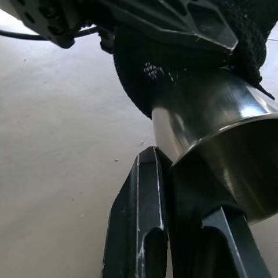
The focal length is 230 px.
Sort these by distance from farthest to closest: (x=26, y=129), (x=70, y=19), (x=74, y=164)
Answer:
(x=26, y=129)
(x=74, y=164)
(x=70, y=19)

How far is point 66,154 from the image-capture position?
0.16 meters

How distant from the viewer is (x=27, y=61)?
0.978ft

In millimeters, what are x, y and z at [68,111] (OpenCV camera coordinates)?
(-60, -24, 197)

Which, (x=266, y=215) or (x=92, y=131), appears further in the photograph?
(x=92, y=131)

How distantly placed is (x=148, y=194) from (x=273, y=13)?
8.7 cm

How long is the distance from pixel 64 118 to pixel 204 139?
0.15 metres

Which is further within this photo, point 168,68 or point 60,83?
point 60,83

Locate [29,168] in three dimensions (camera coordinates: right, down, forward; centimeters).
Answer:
(-7.6, 2.0, 15.9)

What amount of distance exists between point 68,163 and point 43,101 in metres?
0.09

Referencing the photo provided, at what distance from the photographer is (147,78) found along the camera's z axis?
3.89 inches

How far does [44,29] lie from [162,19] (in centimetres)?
6.0

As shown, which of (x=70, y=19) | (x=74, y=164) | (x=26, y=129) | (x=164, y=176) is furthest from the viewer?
(x=26, y=129)

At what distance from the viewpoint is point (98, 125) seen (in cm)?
17.5

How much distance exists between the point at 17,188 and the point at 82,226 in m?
0.06

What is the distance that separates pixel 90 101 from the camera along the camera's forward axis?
0.656 ft

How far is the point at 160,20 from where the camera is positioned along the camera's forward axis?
74 mm

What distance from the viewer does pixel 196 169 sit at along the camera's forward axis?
0.07 metres

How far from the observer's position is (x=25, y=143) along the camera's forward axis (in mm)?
179

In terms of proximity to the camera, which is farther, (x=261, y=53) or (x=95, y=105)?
(x=95, y=105)

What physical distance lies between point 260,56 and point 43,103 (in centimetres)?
18.8

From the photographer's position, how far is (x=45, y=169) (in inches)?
6.08

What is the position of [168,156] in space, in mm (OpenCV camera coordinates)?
(10, 6, 75)
